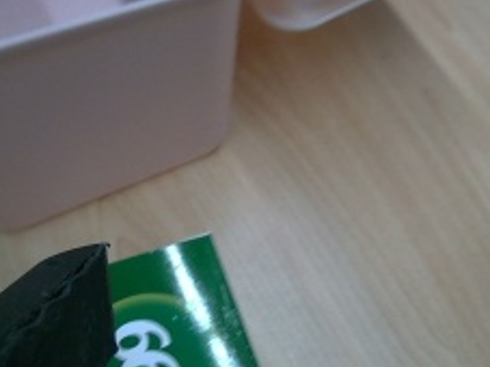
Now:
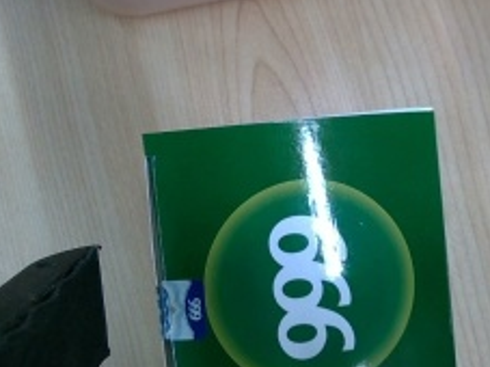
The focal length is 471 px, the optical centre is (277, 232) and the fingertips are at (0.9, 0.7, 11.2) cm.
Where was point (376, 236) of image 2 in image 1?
[186, 324]
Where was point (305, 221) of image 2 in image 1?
[136, 324]
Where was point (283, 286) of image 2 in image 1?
out of view
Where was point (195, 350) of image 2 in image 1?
out of view
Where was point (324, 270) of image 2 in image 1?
[156, 356]
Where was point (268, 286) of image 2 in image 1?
out of view
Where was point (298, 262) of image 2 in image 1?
[136, 354]
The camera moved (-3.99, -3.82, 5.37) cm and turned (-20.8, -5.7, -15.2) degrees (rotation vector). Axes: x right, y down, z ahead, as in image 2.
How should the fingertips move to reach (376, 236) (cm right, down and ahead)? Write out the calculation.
Same point in image 1: (186, 324)
Lens distortion: small
With the camera's turn undone = (186, 324) rotated by (20.8, 5.7, 15.2) degrees = (236, 132)
Disparity in x = 236 - 376 = -140 px
Pixels from centre = 236 - 277 = -41 px
Depth = (focal length * move right - pixels from centre * move ahead) / disparity = (471 * (-3.99) - (-41) * 5.37) / (-140) = (-1879.29 - (-220.17)) / (-140) = -1659.12 / (-140) = 11.9 cm
Right of the camera = (x - centre x) * depth / focal length = (376 - 277) * 11.9 / 471 = 2.5 cm
Down from the camera = (y - centre y) * depth / focal length = (236 - 232) * 11.9 / 471 = 0.1 cm
Offset = (right, down, depth) - fingertips = (2.5, 0.1, 11.9) - (0.9, 0.7, 11.2) = (1.6, -0.6, 0.7) cm
Between the fingers? maybe
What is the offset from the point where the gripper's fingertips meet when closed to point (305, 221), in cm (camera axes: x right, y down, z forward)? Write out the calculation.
Same point in image 1: (136, 324)
Lens distortion: small
With the camera's turn undone = (136, 324) rotated by (20.8, 5.7, 15.2) degrees = (189, 119)
Disparity in x = 189 - 305 = -116 px
Pixels from centre = 189 - 277 = -88 px
Depth = (focal length * move right - pixels from centre * move ahead) / disparity = (471 * (-3.99) - (-88) * 5.37) / (-116) = (-1879.29 - (-472.56)) / (-116) = -1406.73 / (-116) = 12.1 cm
Right of the camera = (x - centre x) * depth / focal length = (305 - 277) * 12.1 / 471 = 0.7 cm
Down from the camera = (y - centre y) * depth / focal length = (221 - 232) * 12.1 / 471 = -0.3 cm
Offset = (right, down, depth) - fingertips = (0.7, -0.3, 12.1) - (0.9, 0.7, 11.2) = (-0.2, -1.0, 0.9) cm
Between the fingers? maybe
